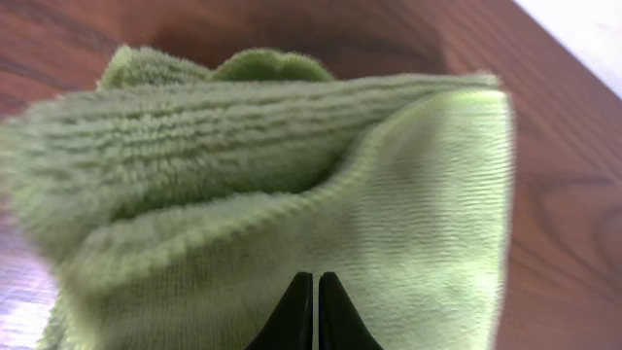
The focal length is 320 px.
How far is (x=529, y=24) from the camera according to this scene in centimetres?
20.7

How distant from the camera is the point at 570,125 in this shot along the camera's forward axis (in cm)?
23.6

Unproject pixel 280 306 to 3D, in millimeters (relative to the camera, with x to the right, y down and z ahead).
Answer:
(-7, 29, 70)

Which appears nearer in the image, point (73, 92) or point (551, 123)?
point (73, 92)

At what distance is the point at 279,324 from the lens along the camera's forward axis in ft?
0.205

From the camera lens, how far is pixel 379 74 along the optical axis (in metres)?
0.163

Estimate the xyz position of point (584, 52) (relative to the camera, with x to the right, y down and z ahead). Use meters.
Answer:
(0.203, -0.092, 0.234)

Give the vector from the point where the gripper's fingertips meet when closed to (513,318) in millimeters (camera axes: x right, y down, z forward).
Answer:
(147, 70, 133)

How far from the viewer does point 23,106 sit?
10.8 cm

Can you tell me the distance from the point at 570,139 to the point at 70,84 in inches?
12.13

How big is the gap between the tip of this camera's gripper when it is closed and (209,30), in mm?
108

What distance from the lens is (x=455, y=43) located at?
182mm

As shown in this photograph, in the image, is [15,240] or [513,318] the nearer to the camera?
[15,240]

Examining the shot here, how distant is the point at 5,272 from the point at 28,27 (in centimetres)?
8.5

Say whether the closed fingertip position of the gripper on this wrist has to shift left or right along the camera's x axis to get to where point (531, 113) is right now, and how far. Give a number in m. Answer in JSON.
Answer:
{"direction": "right", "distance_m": 0.151}

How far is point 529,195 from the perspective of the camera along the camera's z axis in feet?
0.730

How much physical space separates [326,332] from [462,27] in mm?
190

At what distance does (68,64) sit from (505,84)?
0.232m

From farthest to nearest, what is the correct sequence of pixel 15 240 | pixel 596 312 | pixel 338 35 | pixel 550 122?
pixel 596 312
pixel 550 122
pixel 338 35
pixel 15 240

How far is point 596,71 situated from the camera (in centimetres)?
24.3

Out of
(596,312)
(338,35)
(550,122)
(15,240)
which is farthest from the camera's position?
(596,312)

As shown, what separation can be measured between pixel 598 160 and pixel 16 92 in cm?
36.5

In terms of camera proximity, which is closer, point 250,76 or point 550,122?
point 250,76

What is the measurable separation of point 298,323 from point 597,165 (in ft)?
0.996

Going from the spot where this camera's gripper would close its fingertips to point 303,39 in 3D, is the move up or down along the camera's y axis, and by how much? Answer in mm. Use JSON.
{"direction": "up", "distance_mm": 97}

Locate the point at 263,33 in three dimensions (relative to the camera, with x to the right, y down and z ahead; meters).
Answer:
(-0.022, -0.062, 0.138)

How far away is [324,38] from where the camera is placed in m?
0.149
